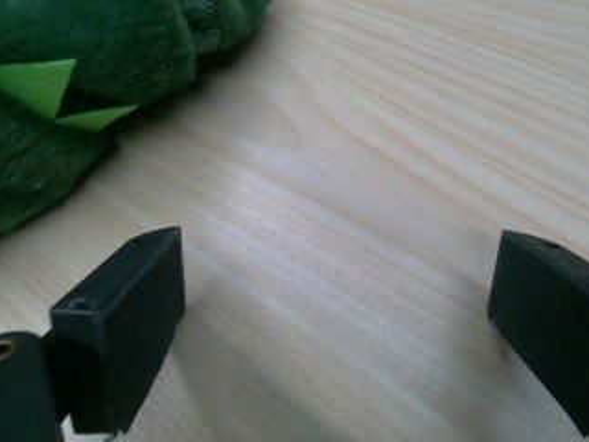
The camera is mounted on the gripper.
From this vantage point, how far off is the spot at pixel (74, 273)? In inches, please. 4.3 in
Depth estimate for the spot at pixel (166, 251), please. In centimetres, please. 7.8 cm
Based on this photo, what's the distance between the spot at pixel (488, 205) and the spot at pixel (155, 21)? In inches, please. 4.2 in
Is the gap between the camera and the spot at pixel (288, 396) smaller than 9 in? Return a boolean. True
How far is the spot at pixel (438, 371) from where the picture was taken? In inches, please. 3.7 in
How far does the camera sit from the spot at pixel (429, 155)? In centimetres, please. 12.7 cm
